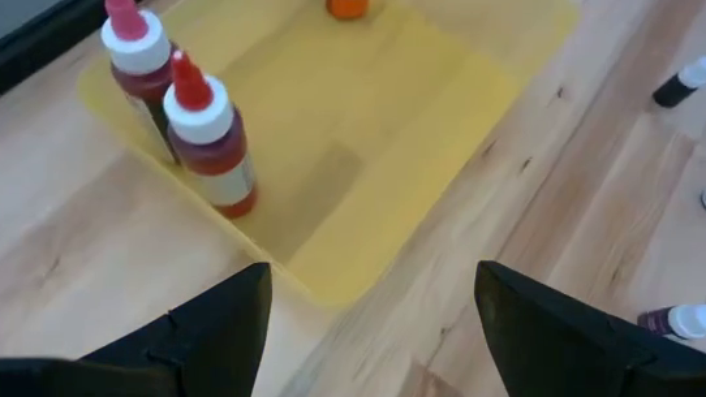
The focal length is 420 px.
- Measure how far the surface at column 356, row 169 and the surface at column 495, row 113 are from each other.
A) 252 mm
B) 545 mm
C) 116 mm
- C) 116 mm
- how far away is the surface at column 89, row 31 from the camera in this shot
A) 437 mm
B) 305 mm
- B) 305 mm
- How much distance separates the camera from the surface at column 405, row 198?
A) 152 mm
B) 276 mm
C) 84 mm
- B) 276 mm
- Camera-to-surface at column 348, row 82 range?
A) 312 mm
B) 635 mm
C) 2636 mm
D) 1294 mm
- A) 312 mm
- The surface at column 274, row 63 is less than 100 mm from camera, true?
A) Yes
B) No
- B) No
